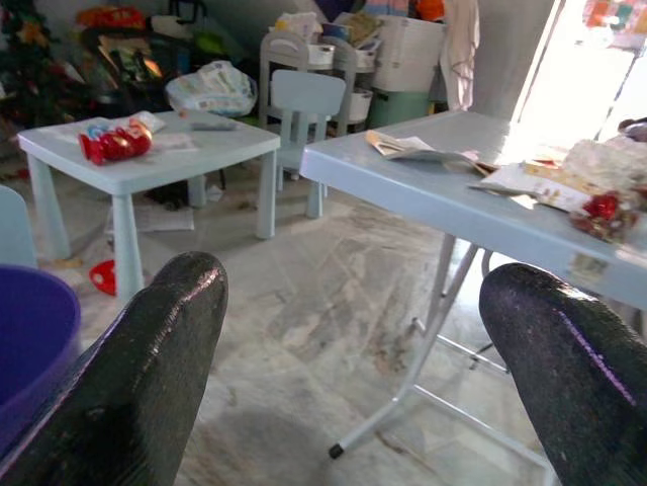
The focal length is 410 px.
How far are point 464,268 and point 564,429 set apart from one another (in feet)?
2.97

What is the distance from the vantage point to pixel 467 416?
3.062ft

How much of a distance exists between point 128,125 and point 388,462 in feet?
3.71

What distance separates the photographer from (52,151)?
114.6cm

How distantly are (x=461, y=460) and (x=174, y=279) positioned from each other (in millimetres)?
1102

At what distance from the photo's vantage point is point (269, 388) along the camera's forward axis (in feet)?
3.55

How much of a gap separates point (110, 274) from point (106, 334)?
1.39 m

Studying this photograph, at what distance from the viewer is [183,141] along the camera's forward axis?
1.33 meters

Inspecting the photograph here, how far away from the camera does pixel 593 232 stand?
17.55 inches

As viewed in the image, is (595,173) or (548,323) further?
(595,173)

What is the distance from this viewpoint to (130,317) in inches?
2.70

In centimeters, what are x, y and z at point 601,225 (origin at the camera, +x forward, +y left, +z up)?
(44.3, -30.0, 1.6)

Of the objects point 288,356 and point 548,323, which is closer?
point 548,323

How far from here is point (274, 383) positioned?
1099mm

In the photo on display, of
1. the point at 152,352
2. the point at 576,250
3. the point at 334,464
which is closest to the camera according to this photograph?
the point at 152,352

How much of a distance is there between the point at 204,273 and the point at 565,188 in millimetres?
529

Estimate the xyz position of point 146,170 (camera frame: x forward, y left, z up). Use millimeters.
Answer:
(1108, 483, 187)

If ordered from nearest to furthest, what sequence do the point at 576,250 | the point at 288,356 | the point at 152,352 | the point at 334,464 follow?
the point at 152,352, the point at 576,250, the point at 334,464, the point at 288,356

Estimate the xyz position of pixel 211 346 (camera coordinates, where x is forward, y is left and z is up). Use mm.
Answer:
(91, 25, -24)

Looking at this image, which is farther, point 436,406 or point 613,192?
point 436,406

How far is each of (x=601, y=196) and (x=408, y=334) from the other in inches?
37.29

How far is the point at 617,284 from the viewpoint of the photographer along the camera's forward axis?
0.41m

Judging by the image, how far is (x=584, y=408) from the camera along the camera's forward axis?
2.57 inches
